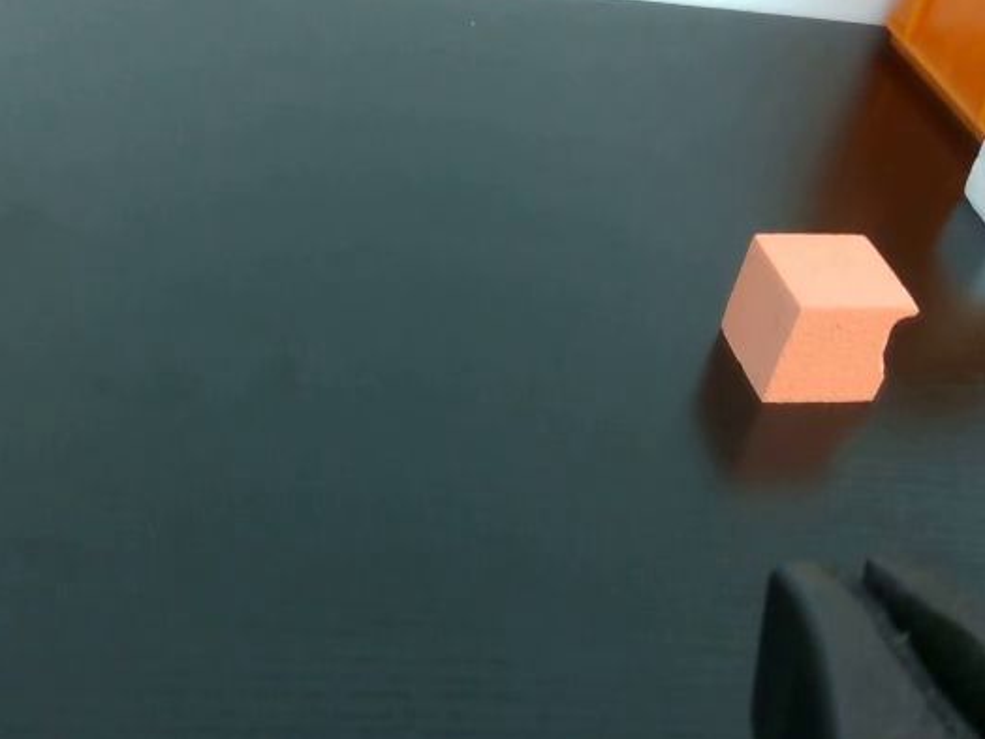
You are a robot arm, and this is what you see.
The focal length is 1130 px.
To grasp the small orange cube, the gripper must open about 55mm.
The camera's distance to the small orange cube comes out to 330mm.
